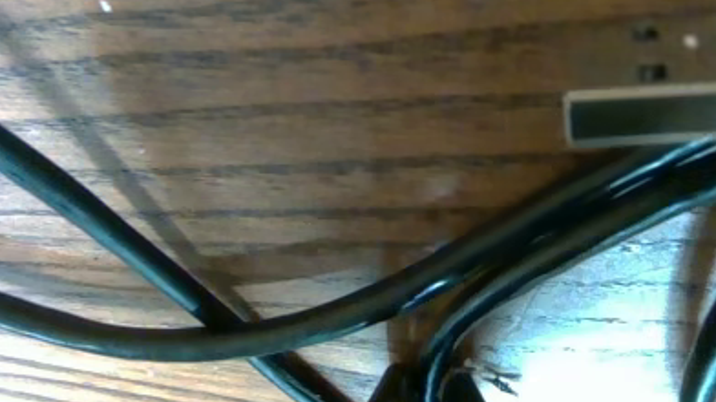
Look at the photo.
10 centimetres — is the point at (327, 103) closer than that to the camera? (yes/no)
yes

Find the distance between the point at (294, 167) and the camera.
7.5 centimetres

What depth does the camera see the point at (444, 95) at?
6.4 centimetres

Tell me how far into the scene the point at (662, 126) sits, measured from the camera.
5.8 centimetres

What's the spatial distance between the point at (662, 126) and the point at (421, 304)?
4.0 centimetres

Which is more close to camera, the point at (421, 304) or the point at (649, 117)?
the point at (649, 117)

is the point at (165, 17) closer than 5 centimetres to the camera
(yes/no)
no

